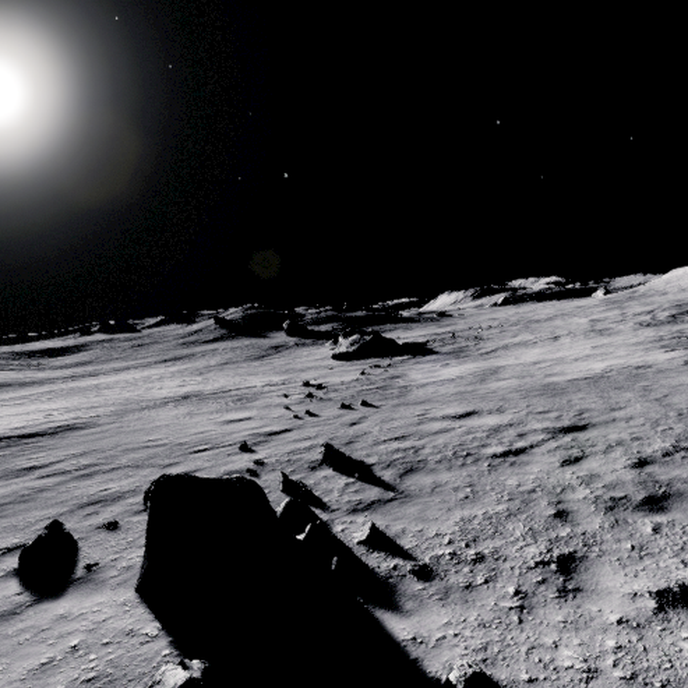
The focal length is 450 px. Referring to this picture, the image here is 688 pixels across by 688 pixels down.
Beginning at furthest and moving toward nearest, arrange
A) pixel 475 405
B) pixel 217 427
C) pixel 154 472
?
1. pixel 217 427
2. pixel 475 405
3. pixel 154 472

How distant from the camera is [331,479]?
918 cm

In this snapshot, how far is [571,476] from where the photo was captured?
7.97 m

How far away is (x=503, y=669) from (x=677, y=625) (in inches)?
67.1

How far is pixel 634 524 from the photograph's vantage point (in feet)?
20.3

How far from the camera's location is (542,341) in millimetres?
31205

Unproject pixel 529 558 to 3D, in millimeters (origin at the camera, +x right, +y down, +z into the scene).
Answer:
(2229, 2567, 5619)

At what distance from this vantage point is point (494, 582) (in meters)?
5.22

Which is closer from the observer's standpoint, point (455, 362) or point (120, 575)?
point (120, 575)

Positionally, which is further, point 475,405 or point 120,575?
point 475,405

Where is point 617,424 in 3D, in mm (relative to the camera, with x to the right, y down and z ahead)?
(6342, 1850, 10619)

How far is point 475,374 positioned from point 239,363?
30.1 metres

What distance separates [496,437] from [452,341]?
1185 inches

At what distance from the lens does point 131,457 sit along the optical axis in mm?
12661

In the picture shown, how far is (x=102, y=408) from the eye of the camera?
75.2 feet

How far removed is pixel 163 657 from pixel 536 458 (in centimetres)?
717

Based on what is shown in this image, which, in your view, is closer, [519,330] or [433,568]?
[433,568]

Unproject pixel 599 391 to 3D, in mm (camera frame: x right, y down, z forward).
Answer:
(7969, 1447, 14203)

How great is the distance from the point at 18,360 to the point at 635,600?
93193 mm

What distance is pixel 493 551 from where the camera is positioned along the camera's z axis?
19.3 ft

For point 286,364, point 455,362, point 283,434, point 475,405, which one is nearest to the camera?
point 283,434

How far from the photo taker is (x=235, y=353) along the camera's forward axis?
57.5 metres

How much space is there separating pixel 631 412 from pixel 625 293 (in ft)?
247
